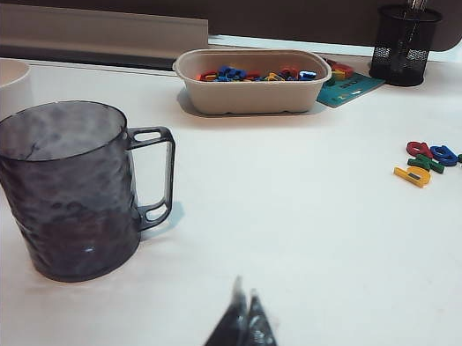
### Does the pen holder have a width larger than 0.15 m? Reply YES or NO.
NO

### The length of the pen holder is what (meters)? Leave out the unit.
0.111

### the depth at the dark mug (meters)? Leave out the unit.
0.219

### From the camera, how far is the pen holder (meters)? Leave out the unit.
0.566

